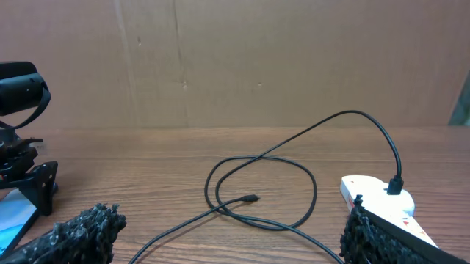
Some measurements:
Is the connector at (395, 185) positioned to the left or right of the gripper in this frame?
right
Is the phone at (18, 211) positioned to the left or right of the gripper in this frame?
left
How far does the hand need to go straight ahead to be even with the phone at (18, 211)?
209 mm
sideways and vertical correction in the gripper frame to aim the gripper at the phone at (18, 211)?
336 mm left and 196 mm down
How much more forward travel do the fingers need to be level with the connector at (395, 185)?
159 mm
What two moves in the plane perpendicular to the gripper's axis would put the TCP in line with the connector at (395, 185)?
193 mm right and 106 mm down
